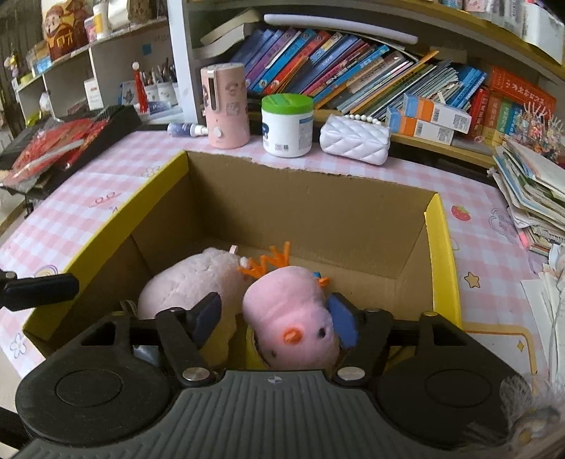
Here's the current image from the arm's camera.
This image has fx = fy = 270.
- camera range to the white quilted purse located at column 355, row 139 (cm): 41.5
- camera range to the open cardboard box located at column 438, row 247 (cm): 15.8
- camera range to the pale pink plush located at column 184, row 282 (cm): 18.6
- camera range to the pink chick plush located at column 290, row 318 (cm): 12.1
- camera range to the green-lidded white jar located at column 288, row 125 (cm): 41.6
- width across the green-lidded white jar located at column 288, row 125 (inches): 3.5
